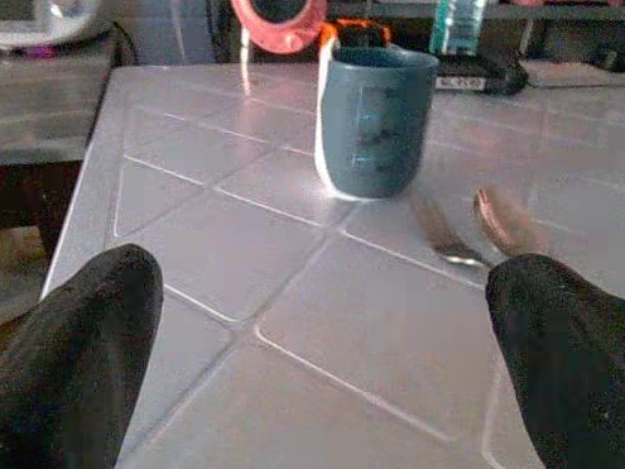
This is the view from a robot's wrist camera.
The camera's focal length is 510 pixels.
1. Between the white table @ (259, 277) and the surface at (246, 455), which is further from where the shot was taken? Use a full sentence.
Comparing how far the surface at (246, 455) and the white table @ (259, 277) are from the camera, the farther is the white table @ (259, 277).
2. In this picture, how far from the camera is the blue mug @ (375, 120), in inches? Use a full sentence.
By my estimate, the blue mug @ (375, 120) is 12.4 inches from the camera.
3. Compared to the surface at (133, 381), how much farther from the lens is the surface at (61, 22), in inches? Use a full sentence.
The distance from the camera to the surface at (61, 22) minus the distance to the surface at (133, 381) comes out to 25.1 inches.
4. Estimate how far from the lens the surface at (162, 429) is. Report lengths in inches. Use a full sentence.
The depth of the surface at (162, 429) is 7.1 inches.
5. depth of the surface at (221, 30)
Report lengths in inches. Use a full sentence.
The surface at (221, 30) sits 37.4 inches from the camera.
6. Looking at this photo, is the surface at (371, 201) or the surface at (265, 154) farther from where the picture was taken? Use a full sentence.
Looking at the surface at (371, 201) and the surface at (265, 154), the one further back is the surface at (265, 154).
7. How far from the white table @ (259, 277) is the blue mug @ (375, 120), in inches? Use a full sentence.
Measured point to point, the blue mug @ (375, 120) and the white table @ (259, 277) are 4.8 inches apart.
